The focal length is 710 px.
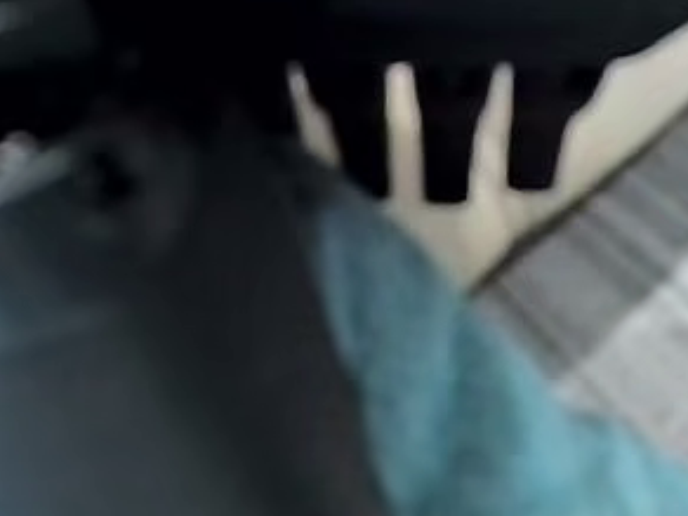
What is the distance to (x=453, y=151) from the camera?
117mm

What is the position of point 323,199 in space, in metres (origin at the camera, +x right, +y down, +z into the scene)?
(-0.003, -0.009, 0.104)

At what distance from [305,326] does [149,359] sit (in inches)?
0.66

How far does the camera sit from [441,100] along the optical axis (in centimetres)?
10.4

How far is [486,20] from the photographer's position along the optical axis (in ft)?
0.20

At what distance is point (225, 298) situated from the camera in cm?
6.4

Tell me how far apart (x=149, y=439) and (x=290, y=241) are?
2.2 centimetres

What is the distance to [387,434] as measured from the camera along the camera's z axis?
0.389 ft

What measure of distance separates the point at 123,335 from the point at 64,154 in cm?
1.5

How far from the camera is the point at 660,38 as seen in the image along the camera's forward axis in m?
0.06

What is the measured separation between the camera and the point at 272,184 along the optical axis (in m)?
0.07

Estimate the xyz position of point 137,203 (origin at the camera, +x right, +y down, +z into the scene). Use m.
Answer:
(-0.016, -0.004, 0.058)

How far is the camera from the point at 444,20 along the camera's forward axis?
6.0 centimetres

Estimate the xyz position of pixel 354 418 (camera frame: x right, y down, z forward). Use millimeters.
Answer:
(1, 18, 80)

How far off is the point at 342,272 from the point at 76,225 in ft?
0.19

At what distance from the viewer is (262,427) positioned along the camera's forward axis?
0.07m
